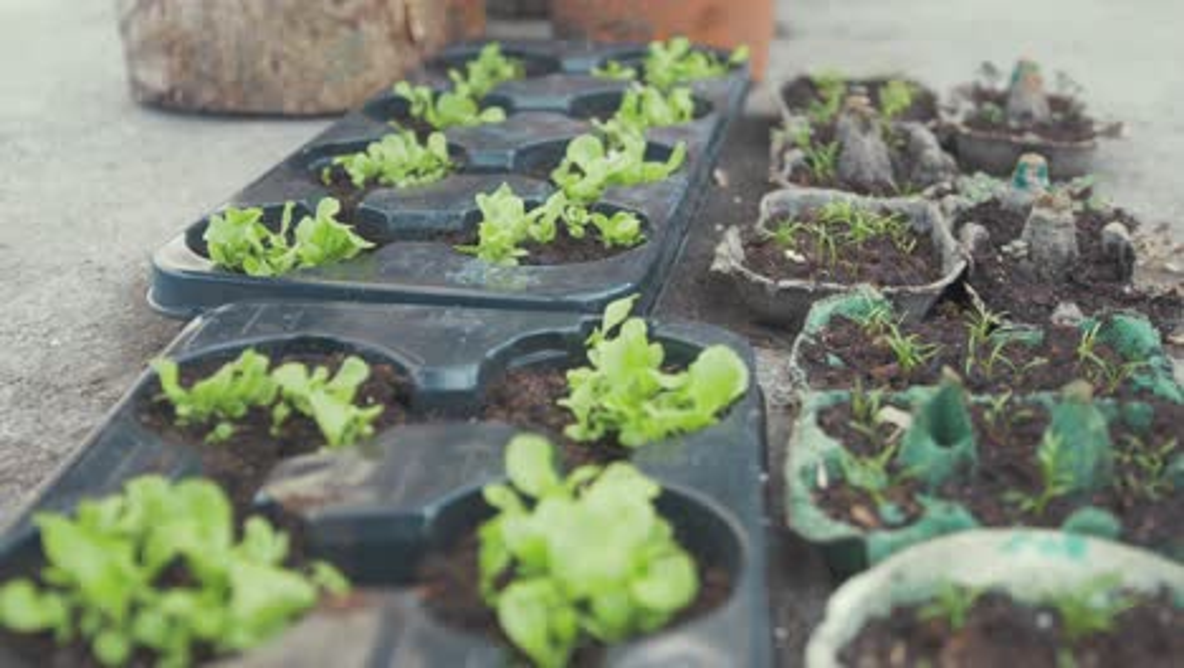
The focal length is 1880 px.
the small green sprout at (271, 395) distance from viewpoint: 69.7 cm
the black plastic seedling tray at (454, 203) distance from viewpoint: 86.7 cm
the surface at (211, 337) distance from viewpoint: 73.6 cm
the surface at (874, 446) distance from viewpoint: 69.1 cm
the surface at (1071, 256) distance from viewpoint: 87.9 cm
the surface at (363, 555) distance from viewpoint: 62.8 cm
